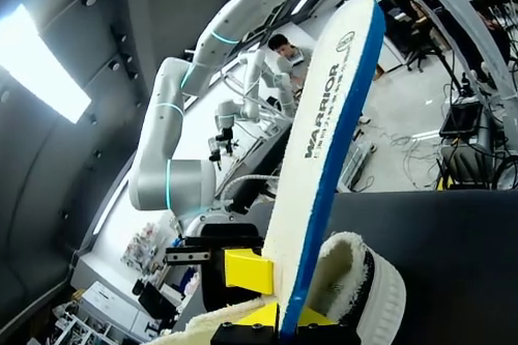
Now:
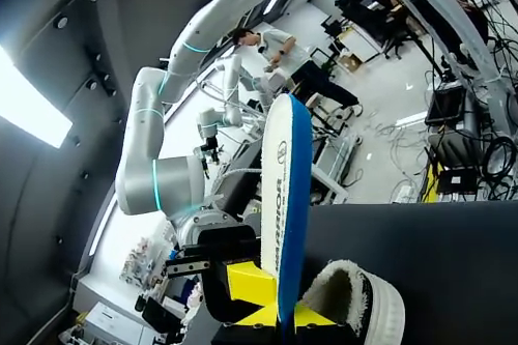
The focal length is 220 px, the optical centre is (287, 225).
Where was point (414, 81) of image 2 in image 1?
[434, 96]
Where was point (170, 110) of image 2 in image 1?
[190, 99]
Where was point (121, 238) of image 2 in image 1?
[127, 220]
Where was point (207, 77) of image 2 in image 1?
[230, 70]
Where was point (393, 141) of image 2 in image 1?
[407, 152]
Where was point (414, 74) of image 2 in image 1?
[434, 88]
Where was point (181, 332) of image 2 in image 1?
[175, 318]
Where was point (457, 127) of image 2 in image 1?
[470, 142]
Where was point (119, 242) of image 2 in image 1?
[125, 225]
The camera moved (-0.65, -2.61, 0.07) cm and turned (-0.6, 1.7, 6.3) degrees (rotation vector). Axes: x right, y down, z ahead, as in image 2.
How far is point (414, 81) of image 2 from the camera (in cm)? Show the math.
Match in image 1: (434, 96)
Lens distortion: too large to triangulate
Estimated depth ≈ 155.9 cm
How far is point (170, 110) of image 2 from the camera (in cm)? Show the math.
Match in image 1: (190, 99)
Lens distortion: too large to triangulate
Estimated depth ≈ 377.8 cm
